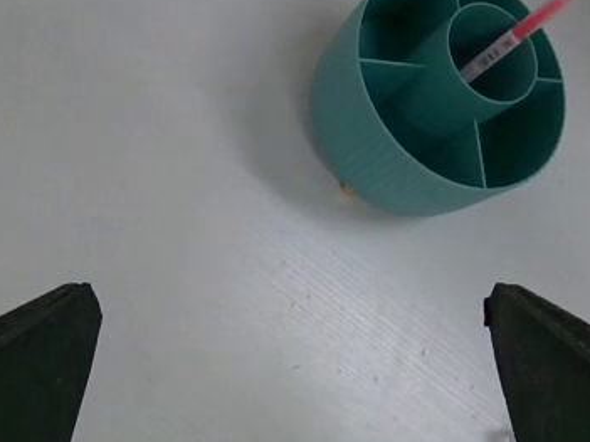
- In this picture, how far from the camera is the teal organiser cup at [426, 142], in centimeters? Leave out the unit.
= 41.5
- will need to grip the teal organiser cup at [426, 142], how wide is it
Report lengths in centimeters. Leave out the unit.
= 14.8
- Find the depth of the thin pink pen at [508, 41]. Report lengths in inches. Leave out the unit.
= 15.0
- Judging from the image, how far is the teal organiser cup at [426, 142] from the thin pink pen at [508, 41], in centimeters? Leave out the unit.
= 7.7
